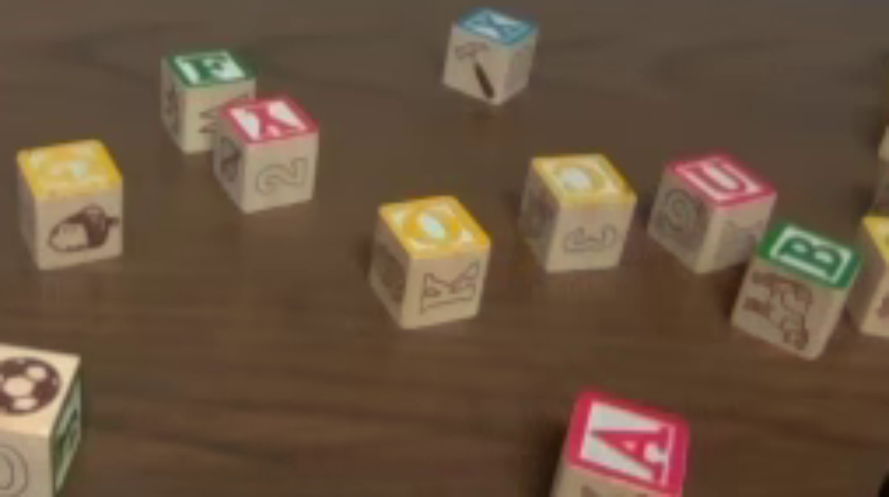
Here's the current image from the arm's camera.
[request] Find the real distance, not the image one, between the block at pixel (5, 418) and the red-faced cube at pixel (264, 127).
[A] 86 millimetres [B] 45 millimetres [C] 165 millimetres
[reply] [C] 165 millimetres
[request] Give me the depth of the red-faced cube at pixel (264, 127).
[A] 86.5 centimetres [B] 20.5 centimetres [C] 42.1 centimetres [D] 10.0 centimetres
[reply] [C] 42.1 centimetres
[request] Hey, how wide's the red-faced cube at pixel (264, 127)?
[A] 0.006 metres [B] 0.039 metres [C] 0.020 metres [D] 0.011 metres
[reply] [B] 0.039 metres
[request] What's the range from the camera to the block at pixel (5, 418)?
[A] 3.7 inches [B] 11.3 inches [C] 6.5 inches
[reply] [B] 11.3 inches
